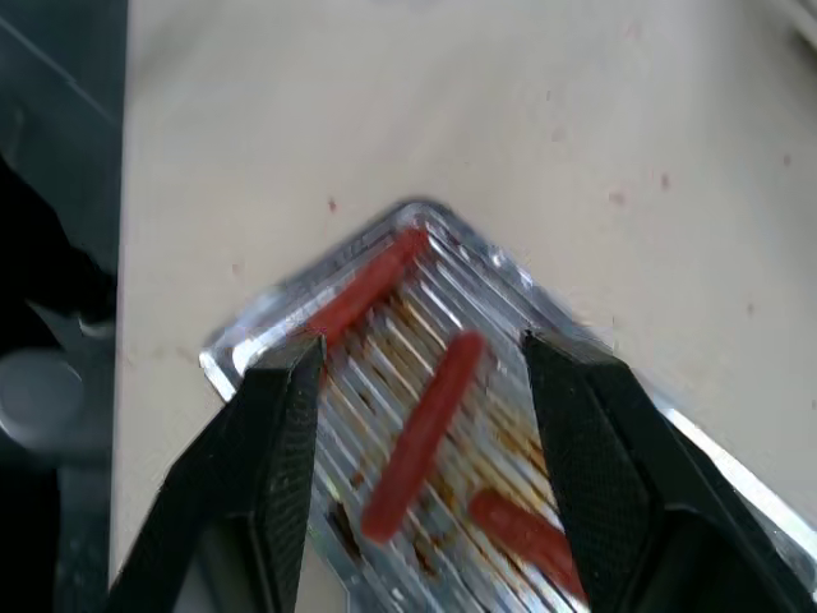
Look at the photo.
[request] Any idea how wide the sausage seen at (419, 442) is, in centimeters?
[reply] 1.6 cm
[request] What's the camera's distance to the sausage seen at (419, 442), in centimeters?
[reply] 19.5 cm
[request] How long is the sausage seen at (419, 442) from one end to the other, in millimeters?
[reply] 91 mm
